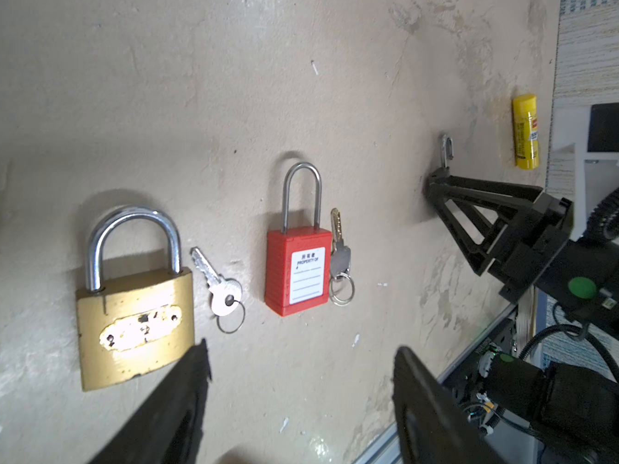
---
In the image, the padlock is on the left.
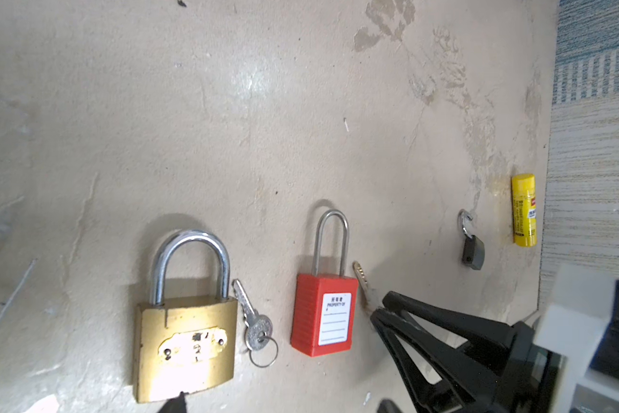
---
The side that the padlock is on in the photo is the left.
